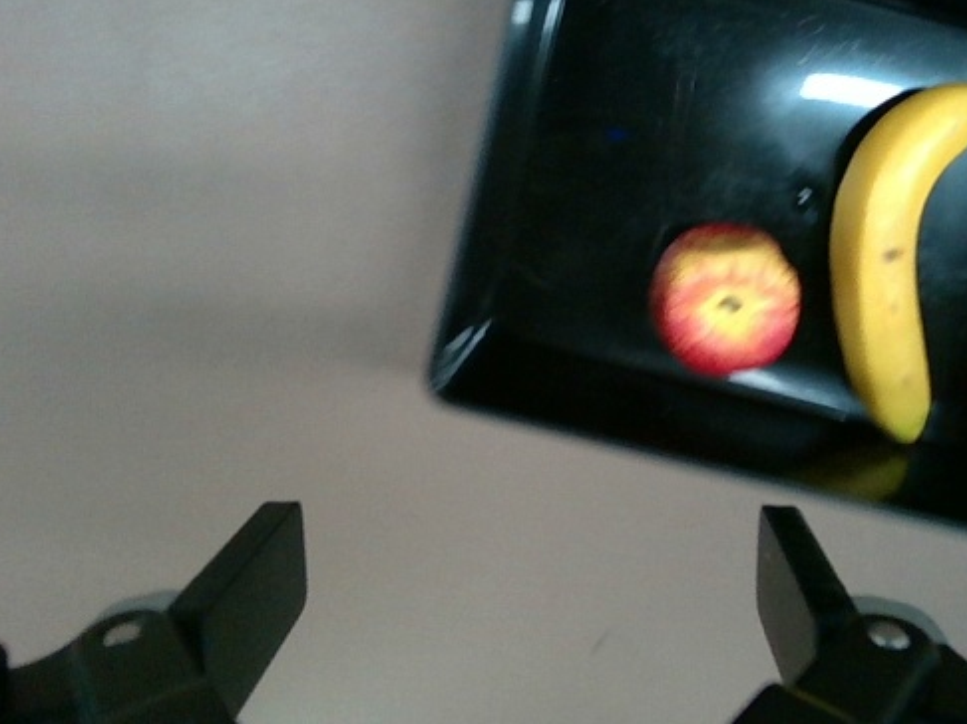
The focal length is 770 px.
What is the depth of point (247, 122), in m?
0.42
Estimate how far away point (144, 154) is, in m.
0.42
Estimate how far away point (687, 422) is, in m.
0.37
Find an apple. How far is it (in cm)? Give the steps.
Location: (725, 285)
Opposite edges: (724, 223), (724, 374)
Apparent span = 374 - 223 = 151 px
True span ≈ 7.4 cm
Depth = focal length × true span / apparent span = 770 × 7.4 / 151 = 37.7 cm
